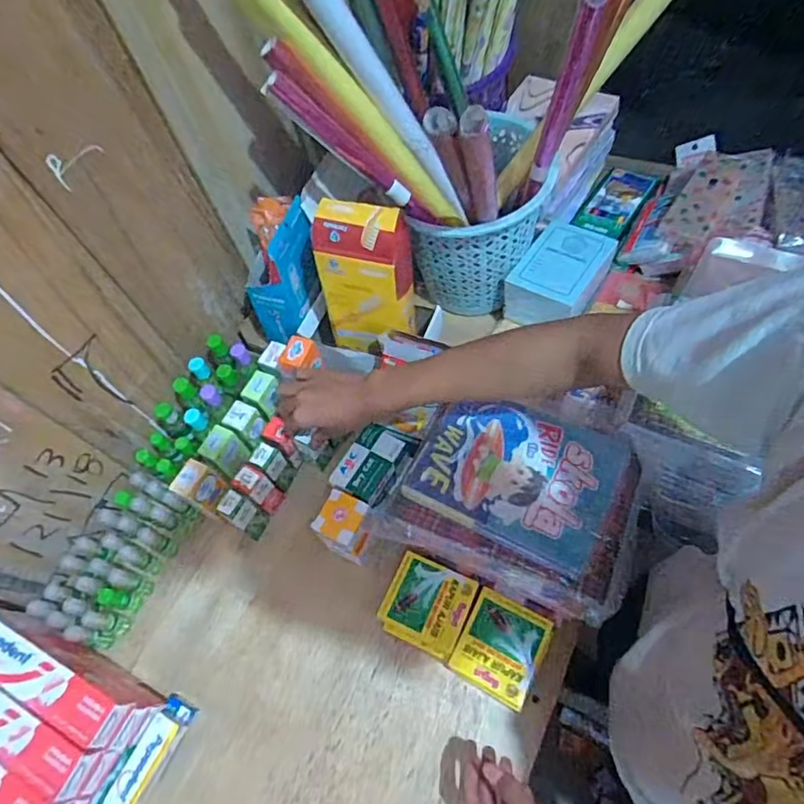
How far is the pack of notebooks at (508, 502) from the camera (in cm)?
62.2
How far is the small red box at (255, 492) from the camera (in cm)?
71.8
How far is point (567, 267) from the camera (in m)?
0.78
